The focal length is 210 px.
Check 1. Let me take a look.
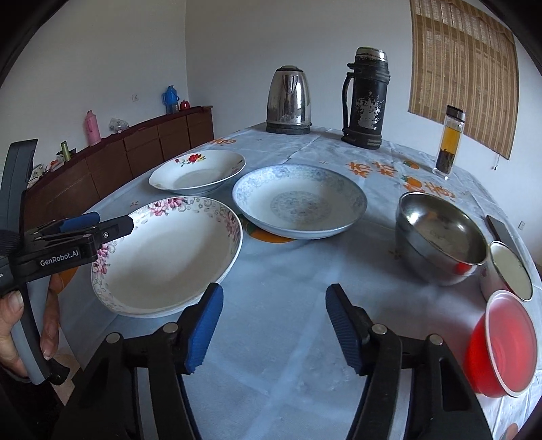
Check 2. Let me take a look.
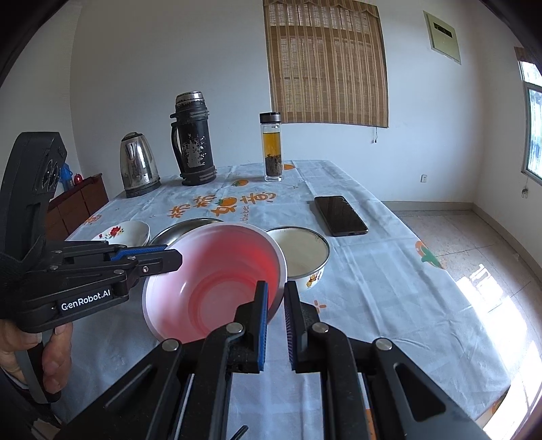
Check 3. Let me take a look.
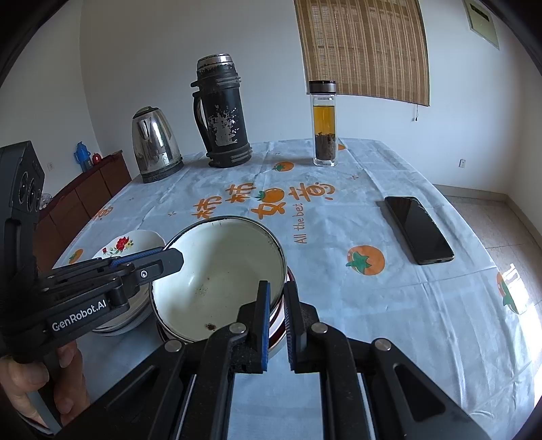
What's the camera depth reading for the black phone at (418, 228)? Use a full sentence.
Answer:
The camera's distance to the black phone at (418, 228) comes out to 27.2 centimeters.
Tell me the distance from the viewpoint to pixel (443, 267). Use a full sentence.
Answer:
Relative to the camera, pixel (443, 267) sits at a depth of 21.6 centimeters.
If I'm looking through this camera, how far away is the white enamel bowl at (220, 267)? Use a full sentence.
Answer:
The photo places the white enamel bowl at (220, 267) at a depth of 17.8 centimeters.
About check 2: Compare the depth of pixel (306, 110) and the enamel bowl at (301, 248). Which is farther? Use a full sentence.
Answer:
Ranking pixel (306, 110) and the enamel bowl at (301, 248) by depth, the farther comes out as pixel (306, 110).
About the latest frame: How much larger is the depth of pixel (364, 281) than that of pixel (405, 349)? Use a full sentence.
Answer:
The front-to-back separation from pixel (405, 349) back to pixel (364, 281) is 7.4 centimeters.
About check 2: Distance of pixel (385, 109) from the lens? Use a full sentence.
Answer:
Measured from the camera, pixel (385, 109) is 158.6 centimeters away.
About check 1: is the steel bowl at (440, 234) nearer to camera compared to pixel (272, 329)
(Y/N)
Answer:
N.
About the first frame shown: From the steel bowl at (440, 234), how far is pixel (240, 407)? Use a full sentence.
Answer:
A string stretched from the steel bowl at (440, 234) to pixel (240, 407) would measure 26.9 centimeters.
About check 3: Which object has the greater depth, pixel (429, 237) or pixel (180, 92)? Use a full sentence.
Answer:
Of the pair pixel (429, 237) and pixel (180, 92), the one farther out is pixel (180, 92).
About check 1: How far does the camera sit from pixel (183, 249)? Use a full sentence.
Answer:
Relative to the camera, pixel (183, 249) sits at a depth of 21.7 centimeters.
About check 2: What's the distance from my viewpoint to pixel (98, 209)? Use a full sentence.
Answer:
From the lens, pixel (98, 209) is about 184.6 centimeters away.
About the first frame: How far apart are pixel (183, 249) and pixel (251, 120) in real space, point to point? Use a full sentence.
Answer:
In the real scene, pixel (183, 249) and pixel (251, 120) are separated by 222.5 centimeters, point to point.
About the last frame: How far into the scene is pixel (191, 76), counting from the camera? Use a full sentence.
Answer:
The distance between the lens and pixel (191, 76) is 135.8 centimeters.
